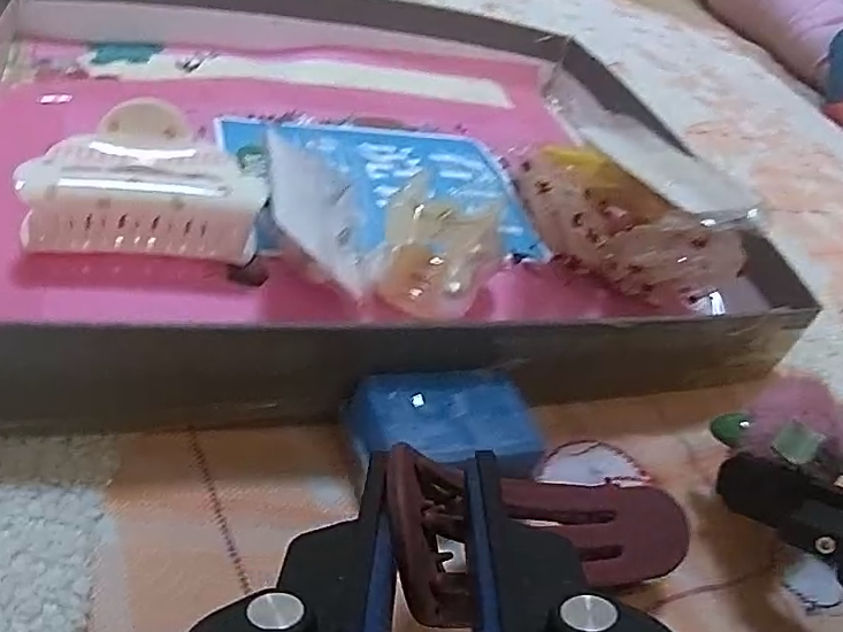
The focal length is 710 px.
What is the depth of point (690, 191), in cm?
23.6
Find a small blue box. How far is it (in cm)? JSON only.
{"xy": [451, 417], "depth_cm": 16.4}
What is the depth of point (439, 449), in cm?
15.6
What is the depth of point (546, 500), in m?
0.148
